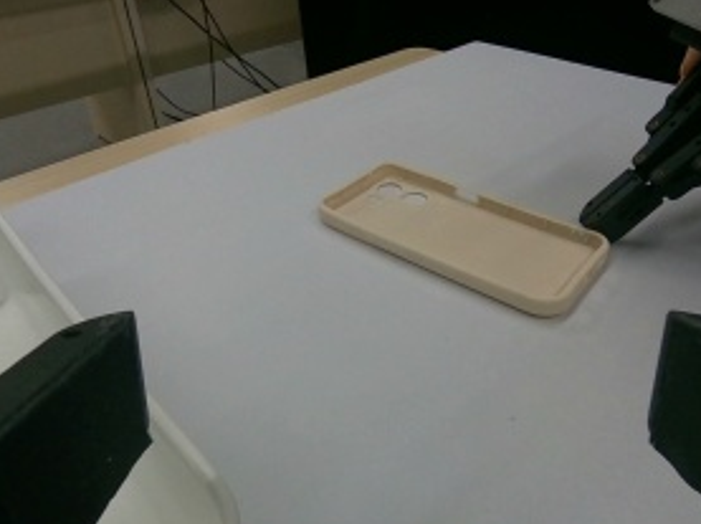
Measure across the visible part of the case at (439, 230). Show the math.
Real span ≈ 17.3 cm
Endpoints: (332, 193), (590, 283)
Span in pixels = √((590 - 332)² + (283 - 193)²) = 273 px
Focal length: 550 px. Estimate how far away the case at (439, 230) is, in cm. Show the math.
Distance = focal length · real span / span in pixels = 550 · 17.3 / 273 = 34.9 cm
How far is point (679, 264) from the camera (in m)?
0.316
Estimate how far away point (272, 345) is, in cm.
27.2
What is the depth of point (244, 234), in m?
0.352
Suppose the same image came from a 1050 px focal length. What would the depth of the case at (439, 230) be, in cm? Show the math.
Distance = focal length · real span / span in pixels = 1050 · 17.3 / 273 = 66.5 cm
